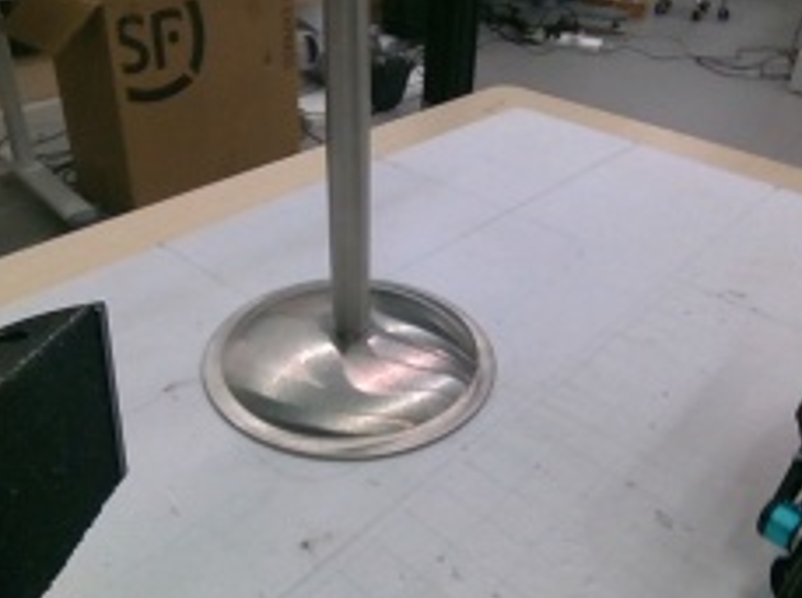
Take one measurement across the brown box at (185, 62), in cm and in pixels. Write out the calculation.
True span ≈ 55.6 cm
Edge pixels: (57, 72), (295, 54)
Apparent span = √((295 − 57)² + (72 − 54)²) = 239 px
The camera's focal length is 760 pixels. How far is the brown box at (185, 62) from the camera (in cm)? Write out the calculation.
Depth = focal length × true span / apparent span = 760 × 55.6 / 239 = 176.8 cm
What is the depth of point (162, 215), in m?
0.54
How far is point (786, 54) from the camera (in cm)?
335.5
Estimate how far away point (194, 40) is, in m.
1.71
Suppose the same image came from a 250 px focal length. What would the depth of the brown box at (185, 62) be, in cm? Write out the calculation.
Depth = focal length × true span / apparent span = 250 × 55.6 / 239 = 58.2 cm
